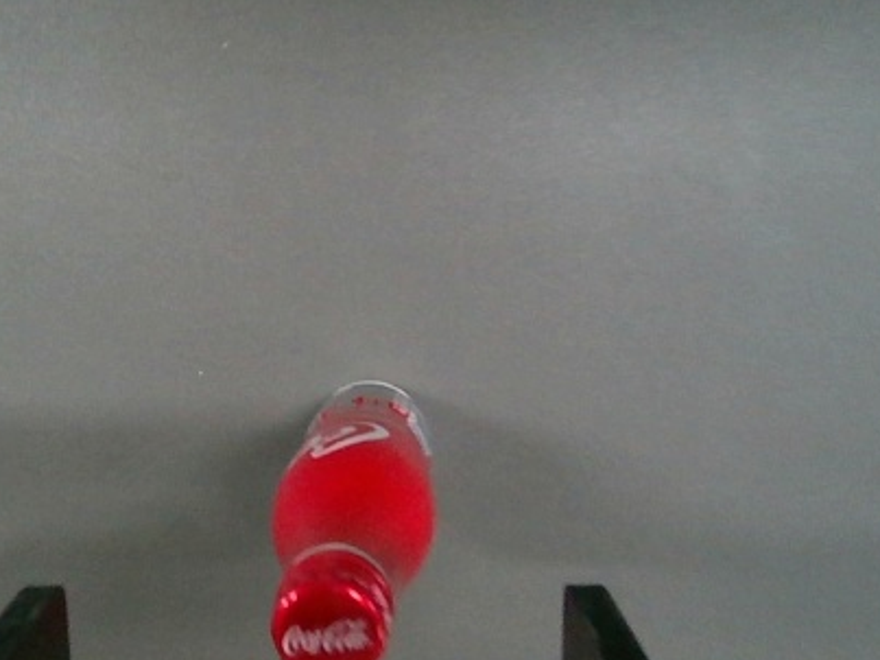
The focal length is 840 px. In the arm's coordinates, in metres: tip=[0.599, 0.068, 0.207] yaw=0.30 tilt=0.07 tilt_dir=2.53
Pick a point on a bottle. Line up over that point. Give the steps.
Bottle: at (352, 508)
Spot straight below the gripper: (343, 466)
Error right in the image ≈ 0.004 m
Error up in the image ≈ -0.008 m
Image right, in the arm's axes = (cos(yaw), sin(yaw)) = (cos(0.30), sin(0.30)) = (0.955, 0.296)
Image up, in the arm's axes = (-sin(yaw), cos(yaw)) = (-0.296, 0.955)
Move = error right · image right + error up · image up = 0.004 · (0.955, 0.296) + (-0.008) · (-0.296, 0.955) = (0.006, -0.006) m
New position = tip + move = (0.599, 0.068) + (0.006, -0.006) = (0.605, 0.062) m
Length of the move = √(0.006² + (-0.006)²) = 0.008 m
Lined up already (within 0.02 m)? 0.008 < 0.02, so yes
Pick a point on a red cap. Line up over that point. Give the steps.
Red cap: at (333, 617)
Spot straight below the gripper: (343, 466)
Error right in the image ≈ 0.002 m
Error up in the image ≈ -0.018 m
Image right, in the arm's axes = (cos(yaw), sin(yaw)) = (cos(0.30), sin(0.30)) = (0.955, 0.296)
Image up, in the arm's axes = (-sin(yaw), cos(yaw)) = (-0.296, 0.955)
Move = error right · image right + error up · image up = 0.002 · (0.955, 0.296) + (-0.018) · (-0.296, 0.955) = (0.007, -0.017) m
New position = tip + move = (0.599, 0.068) + (0.007, -0.017) = (0.606, 0.051) m
Length of the move = √(0.007² + (-0.017)²) = 0.018 m
Lined up already (within 0.02 m)? 0.018 < 0.02, so yes
